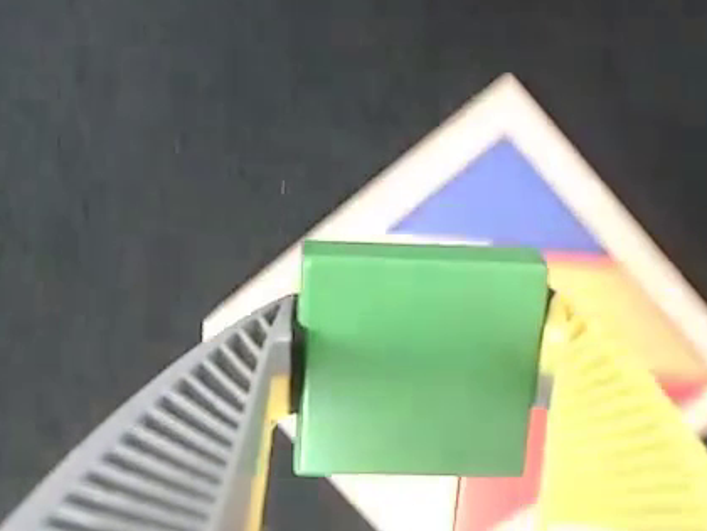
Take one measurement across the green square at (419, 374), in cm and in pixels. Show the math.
True span ≈ 3.8 cm
Edge pixels: (417, 474), (423, 244)
Apparent span = √((423 - 417)² + (474 - 244)²) = 230 px
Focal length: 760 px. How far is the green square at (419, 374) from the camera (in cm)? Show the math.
Depth = focal length · true span / apparent span = 760 · 3.8 / 230 = 12.6 cm
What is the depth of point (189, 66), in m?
0.222
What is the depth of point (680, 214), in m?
0.222
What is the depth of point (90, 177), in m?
0.231
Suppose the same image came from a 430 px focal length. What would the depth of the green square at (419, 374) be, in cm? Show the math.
Depth = focal length · true span / apparent span = 430 · 3.8 / 230 = 7.1 cm
